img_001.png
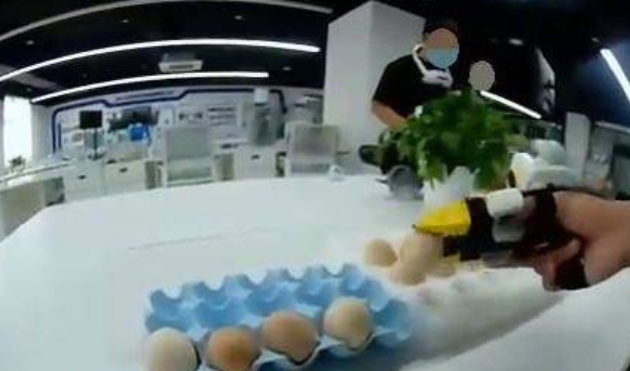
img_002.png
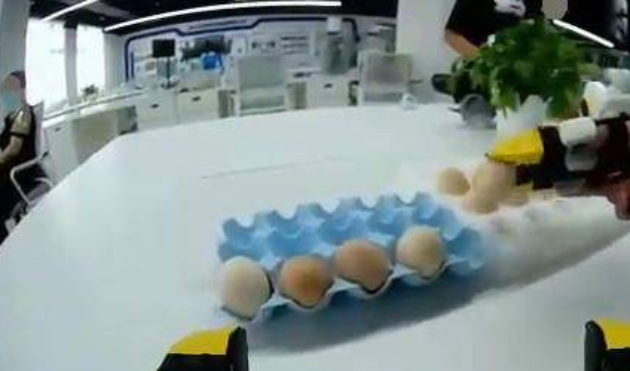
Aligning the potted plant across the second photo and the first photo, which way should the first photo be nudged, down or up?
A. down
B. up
B
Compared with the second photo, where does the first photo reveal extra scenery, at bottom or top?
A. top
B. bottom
A
